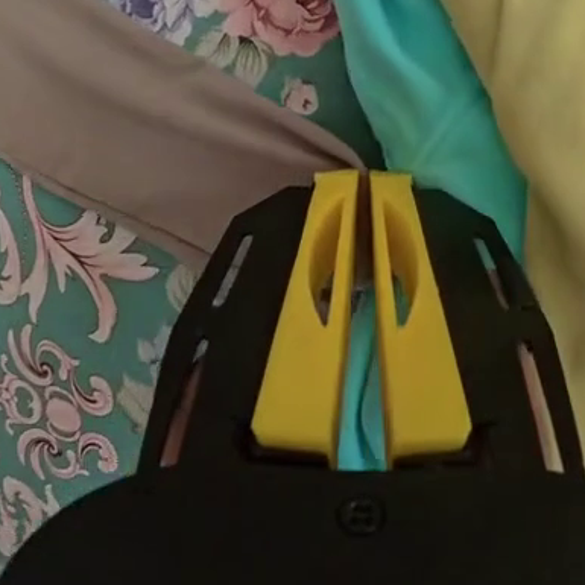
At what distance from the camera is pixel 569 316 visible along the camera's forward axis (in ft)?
0.349

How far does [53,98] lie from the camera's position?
0.249 m

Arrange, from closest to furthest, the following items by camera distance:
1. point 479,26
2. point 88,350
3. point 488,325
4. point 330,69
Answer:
point 488,325
point 479,26
point 330,69
point 88,350

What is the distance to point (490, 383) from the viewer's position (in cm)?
6.8

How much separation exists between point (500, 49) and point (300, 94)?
123 mm

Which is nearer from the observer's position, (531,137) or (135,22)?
(531,137)

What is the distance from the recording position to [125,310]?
259mm

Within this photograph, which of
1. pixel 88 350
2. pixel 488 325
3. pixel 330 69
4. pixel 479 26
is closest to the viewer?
pixel 488 325

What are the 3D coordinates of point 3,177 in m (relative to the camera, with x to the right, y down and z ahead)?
(-0.215, -0.071, 0.272)

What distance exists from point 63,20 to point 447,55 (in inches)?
10.60

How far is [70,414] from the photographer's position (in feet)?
0.940

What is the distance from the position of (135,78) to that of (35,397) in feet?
0.774

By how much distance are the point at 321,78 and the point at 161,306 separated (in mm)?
157

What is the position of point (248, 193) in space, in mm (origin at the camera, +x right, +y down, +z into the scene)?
(-24, -51, 222)

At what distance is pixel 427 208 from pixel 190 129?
0.555ft

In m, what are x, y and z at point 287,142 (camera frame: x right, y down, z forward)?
(-0.003, -0.076, 0.209)

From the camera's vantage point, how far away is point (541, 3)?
0.300 ft

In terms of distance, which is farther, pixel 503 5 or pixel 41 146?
pixel 41 146

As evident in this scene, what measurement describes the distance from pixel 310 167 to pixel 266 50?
0.071m

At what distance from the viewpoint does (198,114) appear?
8.69 inches

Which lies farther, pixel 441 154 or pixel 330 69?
pixel 330 69

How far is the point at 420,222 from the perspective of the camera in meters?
0.095

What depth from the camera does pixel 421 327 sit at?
0.077m
